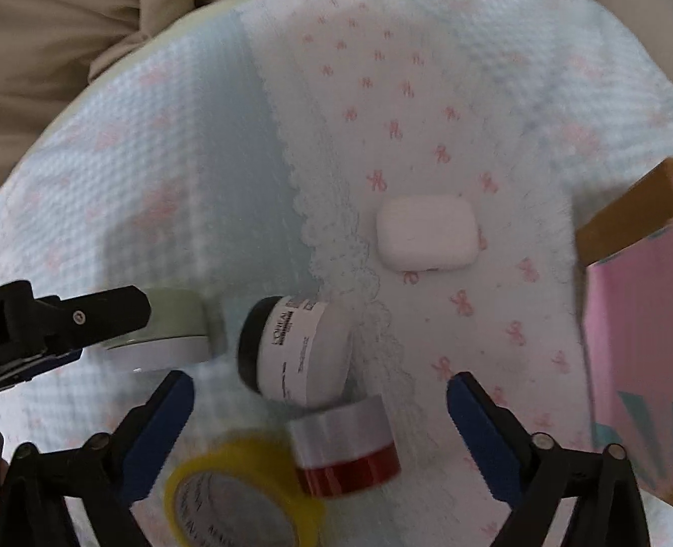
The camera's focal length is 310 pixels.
The distance from the camera to the spot at (363, 40) is 22.0 cm.
The distance between the lens and the spot at (539, 420) is 14.0 cm.
Looking through the camera, the spot at (215, 354) is about 18.1 cm away.
By my estimate, the spot at (133, 401) is 18.1 cm from the camera.
Looking through the camera, the spot at (189, 216) is about 20.6 cm away.
In the real scene, the spot at (189, 216) and the spot at (255, 240) are separated by 6.1 cm, point to point.
By my estimate, the spot at (311, 113) is 20.8 cm from the camera.
Going straight from the spot at (363, 40) to the spot at (215, 354) covers 28.6 cm.
